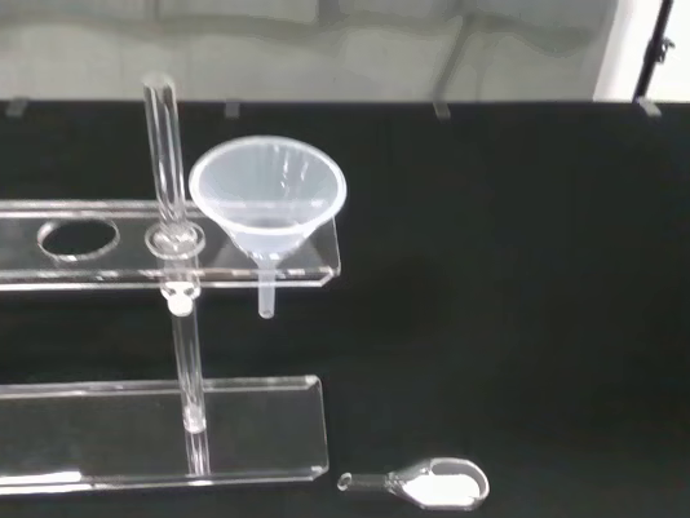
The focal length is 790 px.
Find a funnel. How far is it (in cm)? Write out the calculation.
Pixel: (270, 187)
Edge pixels: (232, 238), (341, 174)
Size in the image = √((341 - 232)² + (238 - 174)²) = 126 px
Actual size ≈ 7.7 cm
Distance from the camera = focal length · actual size / size in the image = 790 · 7.7 / 126 = 48.3 cm
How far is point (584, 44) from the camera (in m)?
1.191
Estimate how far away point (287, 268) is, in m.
0.464
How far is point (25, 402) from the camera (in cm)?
61.8
